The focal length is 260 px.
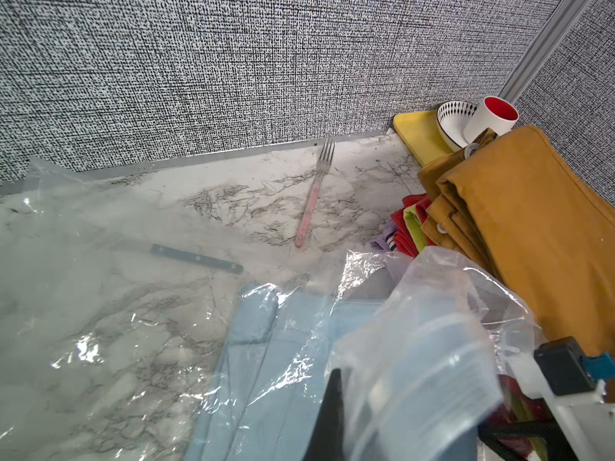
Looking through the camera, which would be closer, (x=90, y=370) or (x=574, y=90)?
(x=90, y=370)

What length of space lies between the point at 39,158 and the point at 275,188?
313mm

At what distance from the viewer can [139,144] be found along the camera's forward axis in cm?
43.5

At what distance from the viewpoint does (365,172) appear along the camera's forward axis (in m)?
0.482

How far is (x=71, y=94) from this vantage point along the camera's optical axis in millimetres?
368

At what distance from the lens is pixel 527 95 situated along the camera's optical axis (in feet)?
1.962

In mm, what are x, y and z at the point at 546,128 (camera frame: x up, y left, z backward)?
(239, -597, -575)

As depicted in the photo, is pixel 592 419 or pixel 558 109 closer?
pixel 592 419

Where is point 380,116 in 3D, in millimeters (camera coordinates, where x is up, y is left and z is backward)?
(238, -168, -564)

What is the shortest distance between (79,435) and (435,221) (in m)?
0.383

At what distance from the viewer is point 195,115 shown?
0.434 m

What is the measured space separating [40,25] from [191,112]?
0.515 feet

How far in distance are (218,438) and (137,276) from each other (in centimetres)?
19.5

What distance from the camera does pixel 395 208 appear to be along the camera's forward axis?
1.459 feet

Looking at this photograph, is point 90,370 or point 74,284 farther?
point 74,284

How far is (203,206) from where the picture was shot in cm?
40.0

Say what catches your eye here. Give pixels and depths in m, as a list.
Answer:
- pink-handled metal fork [309,216]: 0.411 m
- dark-handled knife [196,260]: 0.356 m
- red trousers [404,243]: 0.320 m

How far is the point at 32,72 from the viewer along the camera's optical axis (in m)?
0.342
